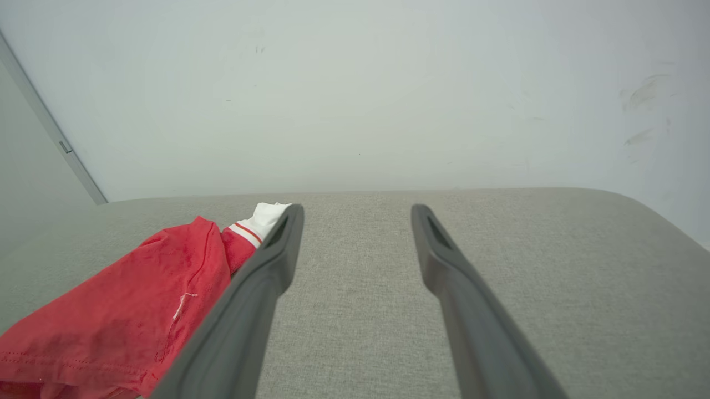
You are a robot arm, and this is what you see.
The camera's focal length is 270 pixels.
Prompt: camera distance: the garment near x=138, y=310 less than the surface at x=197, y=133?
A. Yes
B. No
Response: A.

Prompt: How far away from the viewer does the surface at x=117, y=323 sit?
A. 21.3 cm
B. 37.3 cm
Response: A.

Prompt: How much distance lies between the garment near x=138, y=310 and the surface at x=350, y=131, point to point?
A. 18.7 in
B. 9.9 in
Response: A.

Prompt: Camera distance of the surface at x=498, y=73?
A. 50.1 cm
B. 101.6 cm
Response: A.

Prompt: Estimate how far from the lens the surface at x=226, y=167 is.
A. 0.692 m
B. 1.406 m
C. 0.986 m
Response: A.

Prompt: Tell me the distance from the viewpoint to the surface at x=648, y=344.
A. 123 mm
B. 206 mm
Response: B.

